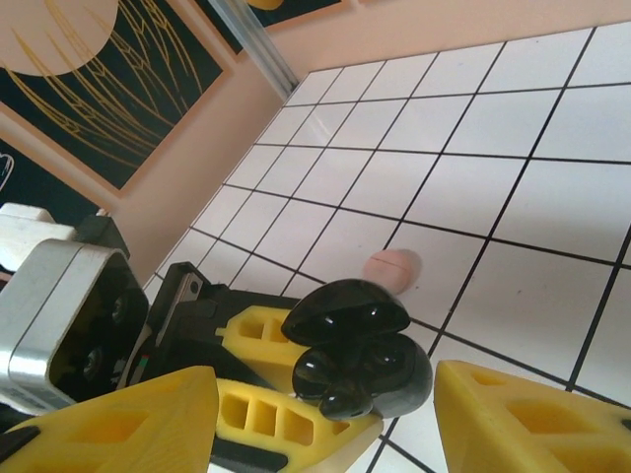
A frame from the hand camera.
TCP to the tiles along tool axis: 195 millimeters.
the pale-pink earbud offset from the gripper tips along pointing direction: 260 millimeters.
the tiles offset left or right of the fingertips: Right: 167 millimeters.
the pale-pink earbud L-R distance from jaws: Right: 72 millimeters.
